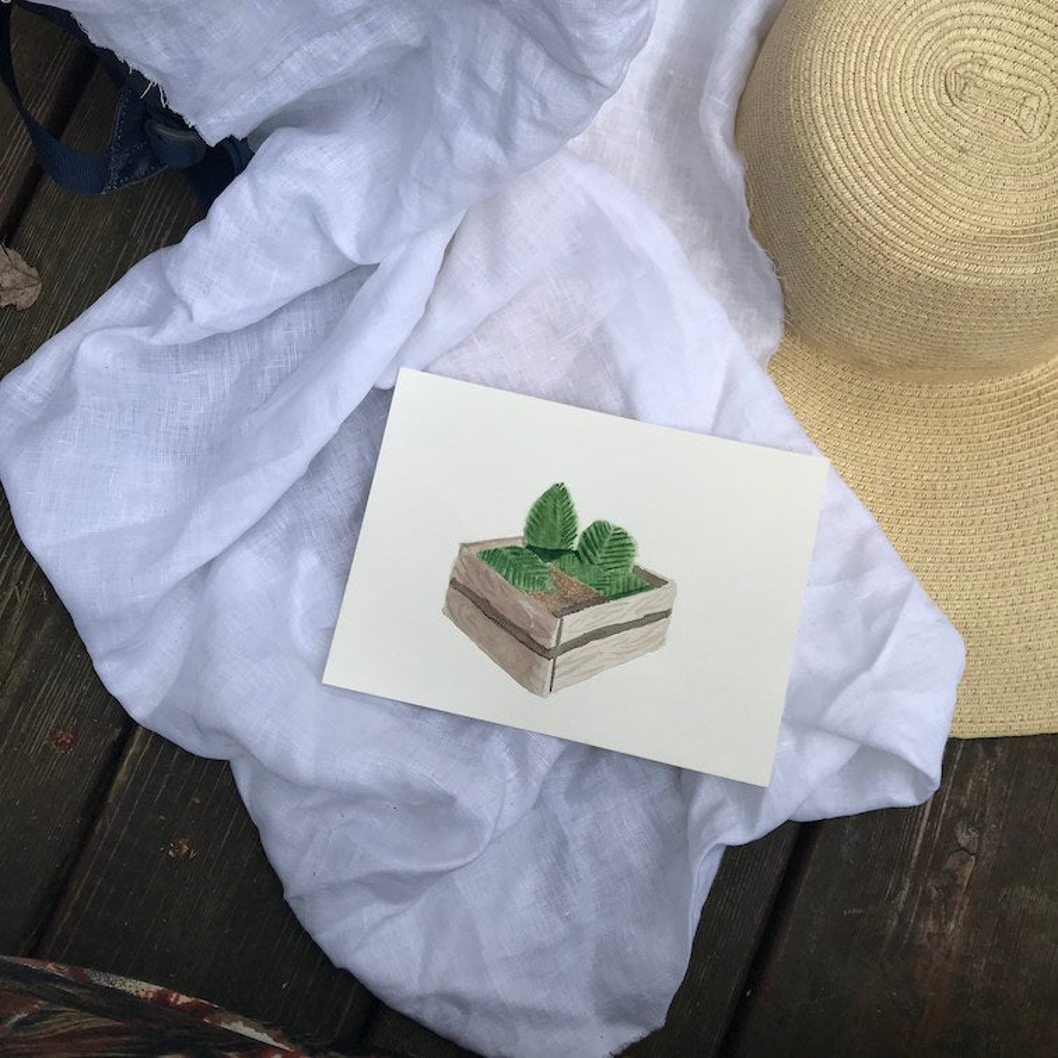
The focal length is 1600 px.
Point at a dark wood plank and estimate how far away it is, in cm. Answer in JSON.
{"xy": [195, 901], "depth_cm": 68.0}
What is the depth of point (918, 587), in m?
0.648
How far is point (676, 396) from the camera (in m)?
0.652
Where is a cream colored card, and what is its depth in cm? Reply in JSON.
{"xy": [580, 575], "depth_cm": 64.9}
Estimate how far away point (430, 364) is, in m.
0.660
